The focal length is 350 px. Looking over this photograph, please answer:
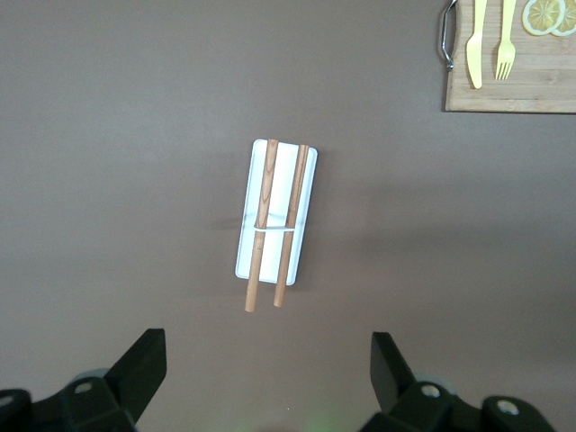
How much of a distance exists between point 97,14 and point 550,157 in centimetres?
77.1

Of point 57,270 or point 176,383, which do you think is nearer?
point 57,270

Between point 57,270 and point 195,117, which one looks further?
point 57,270

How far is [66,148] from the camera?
57.7cm

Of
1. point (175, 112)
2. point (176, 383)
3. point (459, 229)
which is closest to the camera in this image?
point (175, 112)

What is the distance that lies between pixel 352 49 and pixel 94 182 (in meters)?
0.480

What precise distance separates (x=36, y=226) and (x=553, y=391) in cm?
99.7

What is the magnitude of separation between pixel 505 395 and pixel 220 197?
65.4 cm

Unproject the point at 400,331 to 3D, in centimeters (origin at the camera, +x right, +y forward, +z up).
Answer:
(20.3, 64.1, -20.6)

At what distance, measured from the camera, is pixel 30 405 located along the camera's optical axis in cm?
10.1

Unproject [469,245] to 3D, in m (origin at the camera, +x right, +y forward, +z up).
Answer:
(0.314, 0.611, -0.045)

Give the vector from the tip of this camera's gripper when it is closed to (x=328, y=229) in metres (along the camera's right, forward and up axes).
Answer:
(0.076, 0.441, 0.045)

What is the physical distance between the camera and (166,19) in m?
0.542

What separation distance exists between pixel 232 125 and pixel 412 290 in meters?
0.426

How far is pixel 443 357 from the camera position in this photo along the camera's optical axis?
650mm

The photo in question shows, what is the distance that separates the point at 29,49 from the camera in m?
0.549

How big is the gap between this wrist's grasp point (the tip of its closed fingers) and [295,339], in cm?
50.6

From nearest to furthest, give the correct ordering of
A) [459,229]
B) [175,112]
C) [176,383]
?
1. [175,112]
2. [459,229]
3. [176,383]

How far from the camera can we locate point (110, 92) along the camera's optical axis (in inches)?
22.11

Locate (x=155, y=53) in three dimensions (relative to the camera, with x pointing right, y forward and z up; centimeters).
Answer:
(-21.6, 55.1, 26.5)

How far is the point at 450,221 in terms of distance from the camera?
1.978 feet

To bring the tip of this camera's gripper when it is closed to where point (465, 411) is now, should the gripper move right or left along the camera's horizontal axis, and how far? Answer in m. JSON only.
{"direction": "right", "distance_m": 0.062}

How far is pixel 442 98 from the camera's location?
56.5cm

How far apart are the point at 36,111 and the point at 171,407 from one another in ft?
1.905

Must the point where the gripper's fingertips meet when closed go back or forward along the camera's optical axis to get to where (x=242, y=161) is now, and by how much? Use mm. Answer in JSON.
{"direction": "forward", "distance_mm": 420}

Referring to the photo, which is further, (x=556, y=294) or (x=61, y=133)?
(x=556, y=294)

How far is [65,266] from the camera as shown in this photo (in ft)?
2.016
